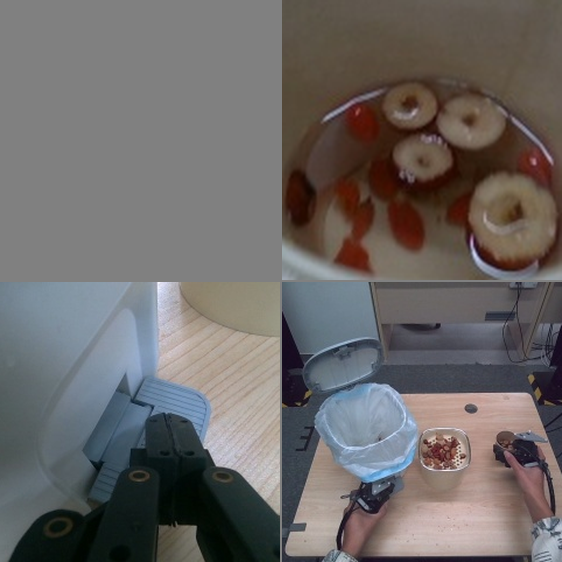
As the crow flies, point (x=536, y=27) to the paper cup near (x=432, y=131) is 3.8 centimetres.
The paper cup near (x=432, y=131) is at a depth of 12.2 centimetres.
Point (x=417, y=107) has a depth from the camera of 12.4 centimetres.
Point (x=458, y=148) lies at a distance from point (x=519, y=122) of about 1.7 centimetres.
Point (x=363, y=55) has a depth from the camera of 11.3 centimetres.
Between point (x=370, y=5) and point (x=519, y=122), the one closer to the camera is point (x=370, y=5).
